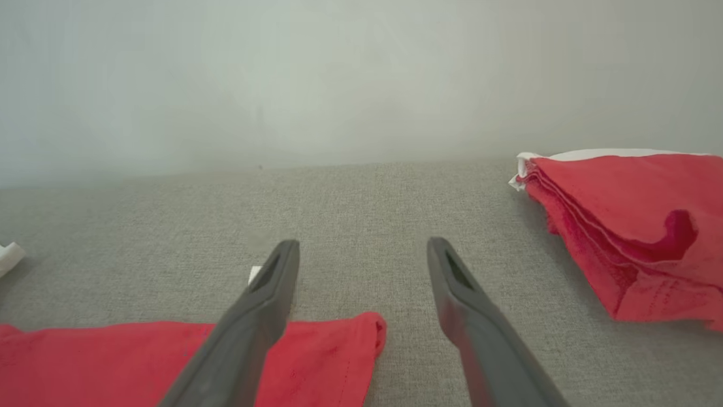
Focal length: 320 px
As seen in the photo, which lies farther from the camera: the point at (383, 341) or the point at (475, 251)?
point at (475, 251)
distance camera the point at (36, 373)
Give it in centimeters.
16.4
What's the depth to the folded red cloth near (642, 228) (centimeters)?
15.7
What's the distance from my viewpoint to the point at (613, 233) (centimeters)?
16.4
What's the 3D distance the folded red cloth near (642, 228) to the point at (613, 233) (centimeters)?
1.3
